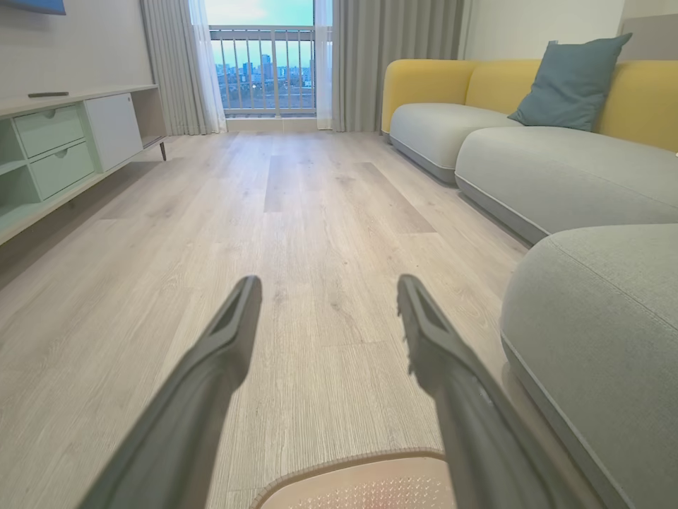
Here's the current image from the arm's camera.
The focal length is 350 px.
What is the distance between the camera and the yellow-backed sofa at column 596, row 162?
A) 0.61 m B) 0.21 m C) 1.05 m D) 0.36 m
C
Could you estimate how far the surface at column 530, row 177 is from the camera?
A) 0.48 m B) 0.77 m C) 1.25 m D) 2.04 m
C
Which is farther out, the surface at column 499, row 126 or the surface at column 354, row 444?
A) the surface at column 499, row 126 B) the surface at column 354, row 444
A
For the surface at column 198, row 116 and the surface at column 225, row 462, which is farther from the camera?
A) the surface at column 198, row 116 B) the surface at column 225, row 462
A
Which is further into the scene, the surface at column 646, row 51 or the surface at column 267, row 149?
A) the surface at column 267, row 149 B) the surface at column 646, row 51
A
